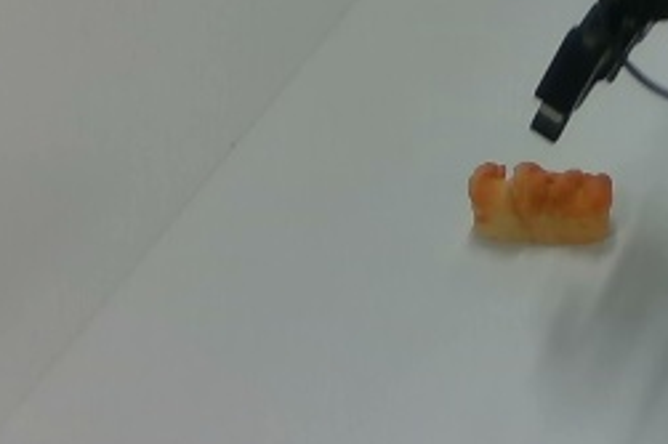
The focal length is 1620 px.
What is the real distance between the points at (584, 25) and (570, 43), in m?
0.045
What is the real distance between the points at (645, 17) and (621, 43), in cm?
3.5
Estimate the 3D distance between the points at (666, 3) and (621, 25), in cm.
3.3
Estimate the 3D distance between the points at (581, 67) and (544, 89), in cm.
3.3
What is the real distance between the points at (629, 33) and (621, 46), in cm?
1.0
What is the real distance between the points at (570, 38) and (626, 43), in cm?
5.4
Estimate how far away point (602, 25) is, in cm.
105.0
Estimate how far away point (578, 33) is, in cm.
103.0
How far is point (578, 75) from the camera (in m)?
1.039
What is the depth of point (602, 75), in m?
1.069
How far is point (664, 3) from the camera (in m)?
1.030
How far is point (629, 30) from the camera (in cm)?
106.7
